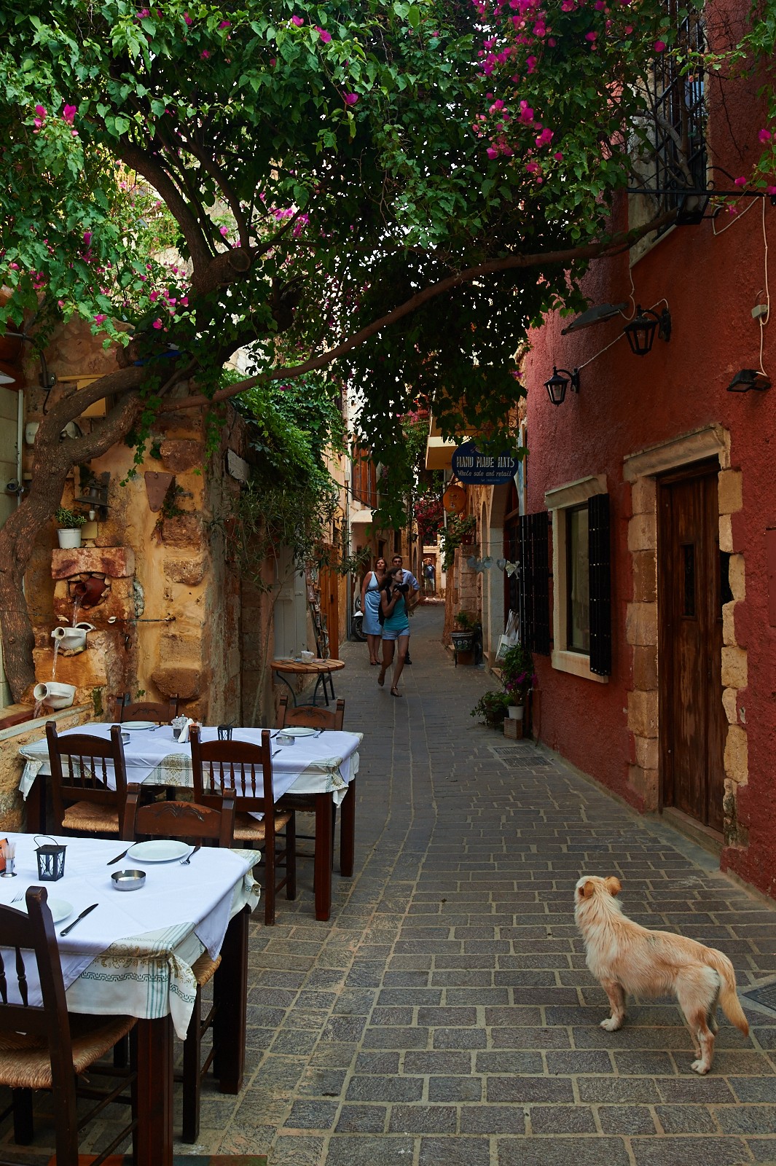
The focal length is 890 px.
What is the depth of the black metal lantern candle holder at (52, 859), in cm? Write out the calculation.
Endpoints: (50, 843), (50, 881)
Actual size ≈ 11.8 cm
Size in pixels = 881 - 843 = 38 px
Depth = focal length * actual size / size in pixels = 890 * 11.8 / 38 = 276.4 cm
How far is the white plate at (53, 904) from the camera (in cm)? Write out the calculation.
Endpoints: (13, 901), (65, 919)
Actual size ≈ 15.1 cm
Size in pixels = sqrt((65 - 13)^2 + (919 - 901)^2) = 55 px
Depth = focal length * actual size / size in pixels = 890 * 15.1 / 55 = 244.3 cm
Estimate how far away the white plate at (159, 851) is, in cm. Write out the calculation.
Endpoints: (127, 851), (192, 851)
Actual size ≈ 21.6 cm
Size in pixels = 192 - 127 = 65 px
Depth = focal length * actual size / size in pixels = 890 * 21.6 / 65 = 295.8 cm
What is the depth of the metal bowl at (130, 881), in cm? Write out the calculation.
Endpoints: (111, 879), (145, 877)
Actual size ≈ 10.2 cm
Size in pixels = sqrt((145 - 111)^2 + (879 - 877)^2) = 34 px
Depth = focal length * actual size / size in pixels = 890 * 10.2 / 34 = 267.0 cm
